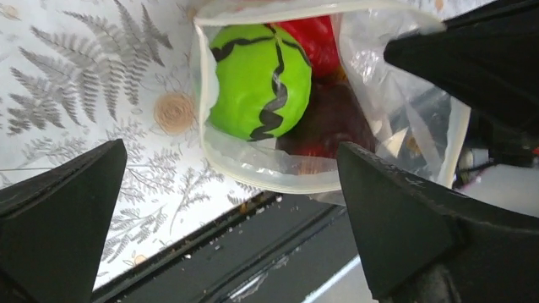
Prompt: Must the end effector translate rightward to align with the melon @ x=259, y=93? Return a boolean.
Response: True

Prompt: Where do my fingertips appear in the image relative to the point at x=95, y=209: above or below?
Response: Above

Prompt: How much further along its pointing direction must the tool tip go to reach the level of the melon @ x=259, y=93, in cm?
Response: About 6.1 cm

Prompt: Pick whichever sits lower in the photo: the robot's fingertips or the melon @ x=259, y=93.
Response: The robot's fingertips

